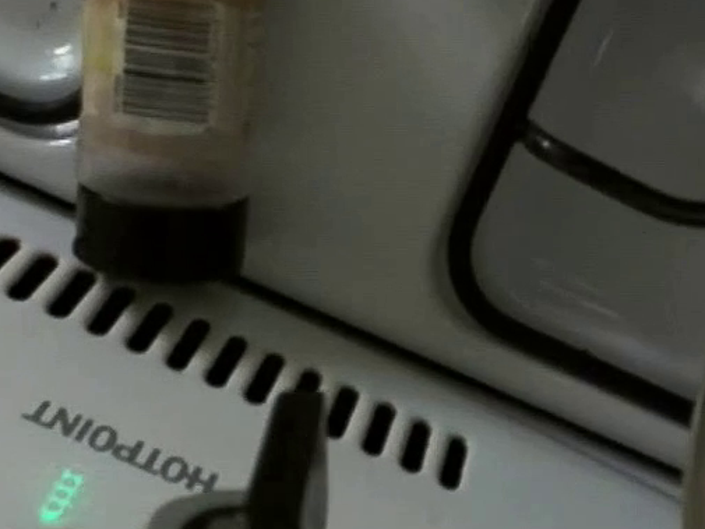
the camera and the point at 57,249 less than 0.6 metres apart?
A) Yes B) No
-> A
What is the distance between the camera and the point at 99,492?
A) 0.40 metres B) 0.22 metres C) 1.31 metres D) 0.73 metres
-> B
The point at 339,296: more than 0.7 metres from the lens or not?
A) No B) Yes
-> A
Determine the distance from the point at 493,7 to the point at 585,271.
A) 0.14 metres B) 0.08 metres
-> B
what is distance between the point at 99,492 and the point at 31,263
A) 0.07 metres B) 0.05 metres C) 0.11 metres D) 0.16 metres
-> A
